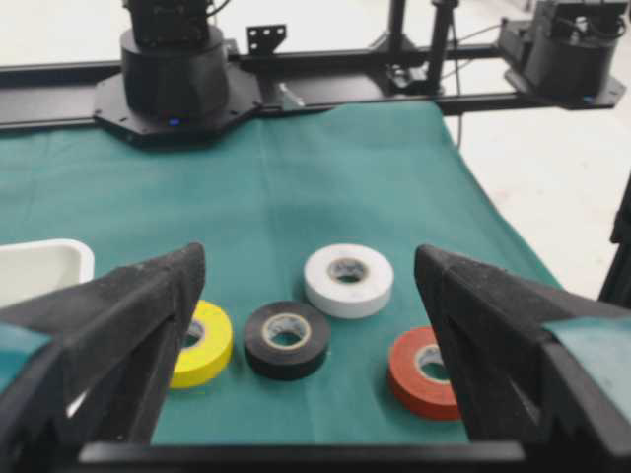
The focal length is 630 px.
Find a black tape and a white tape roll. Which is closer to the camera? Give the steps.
Black tape: pixel (272, 360), depth ≈ 45.9 cm
White tape roll: pixel (349, 278), depth ≈ 56.0 cm
Compare the depths: 45.9 < 56.0
Answer: black tape
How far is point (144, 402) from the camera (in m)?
0.128
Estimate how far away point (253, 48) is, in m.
0.932
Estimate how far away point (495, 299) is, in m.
0.115
